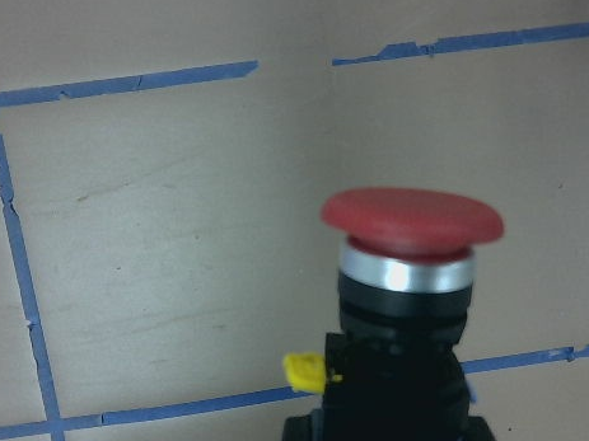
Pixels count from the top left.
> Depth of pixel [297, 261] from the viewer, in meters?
About 0.432 m.
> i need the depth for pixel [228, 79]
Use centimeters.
About 41.5 cm.
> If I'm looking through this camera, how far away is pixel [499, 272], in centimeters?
That's 43.3 cm.
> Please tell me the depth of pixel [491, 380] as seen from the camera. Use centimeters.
That's 44.4 cm.
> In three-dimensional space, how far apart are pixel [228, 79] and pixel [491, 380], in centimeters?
29.9 cm or so.
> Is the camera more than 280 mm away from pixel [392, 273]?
nope
